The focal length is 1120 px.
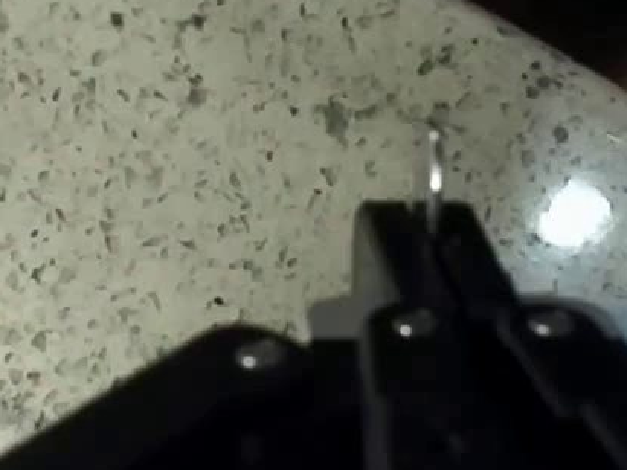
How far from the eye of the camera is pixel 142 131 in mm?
259

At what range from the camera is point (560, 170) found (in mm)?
277

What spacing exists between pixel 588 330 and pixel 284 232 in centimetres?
13.8

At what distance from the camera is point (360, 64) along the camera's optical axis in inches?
10.63

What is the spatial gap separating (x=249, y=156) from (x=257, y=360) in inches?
5.84

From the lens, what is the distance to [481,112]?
275 mm

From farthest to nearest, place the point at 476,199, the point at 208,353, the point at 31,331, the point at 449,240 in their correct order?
the point at 476,199
the point at 31,331
the point at 449,240
the point at 208,353

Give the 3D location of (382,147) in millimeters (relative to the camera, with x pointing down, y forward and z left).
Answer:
(-21, 269, -16)

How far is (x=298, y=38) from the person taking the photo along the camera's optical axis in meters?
0.267

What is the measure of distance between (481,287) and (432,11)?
146 millimetres

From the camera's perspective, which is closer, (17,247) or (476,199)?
(17,247)

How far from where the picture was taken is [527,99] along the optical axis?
27.7cm

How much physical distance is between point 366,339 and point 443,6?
165 mm

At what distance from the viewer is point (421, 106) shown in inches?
10.71

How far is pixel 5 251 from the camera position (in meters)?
0.251

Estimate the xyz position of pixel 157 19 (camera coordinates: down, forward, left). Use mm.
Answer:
(-51, 262, 37)

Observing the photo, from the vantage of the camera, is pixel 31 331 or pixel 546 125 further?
pixel 546 125
